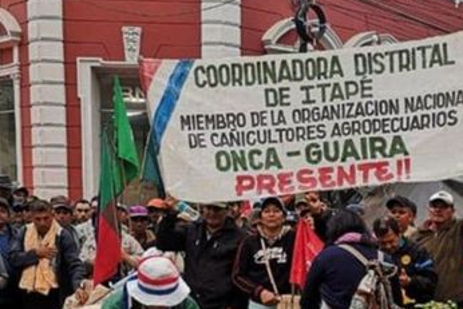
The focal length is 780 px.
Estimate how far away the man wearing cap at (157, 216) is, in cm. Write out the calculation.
Edges: (156, 197), (156, 230)
True size ≈ 25.4 cm
Size in the image = 230 - 197 = 33 px
Depth = focal length · true size / size in the image = 780 · 25.4 / 33 = 600.4 cm
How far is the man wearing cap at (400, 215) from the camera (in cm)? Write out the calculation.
Edges: (391, 196), (416, 231)
True size ≈ 32.2 cm
Size in the image = √((416 - 391)² + (231 - 196)²) = 43 px
Depth = focal length · true size / size in the image = 780 · 32.2 / 43 = 584.1 cm
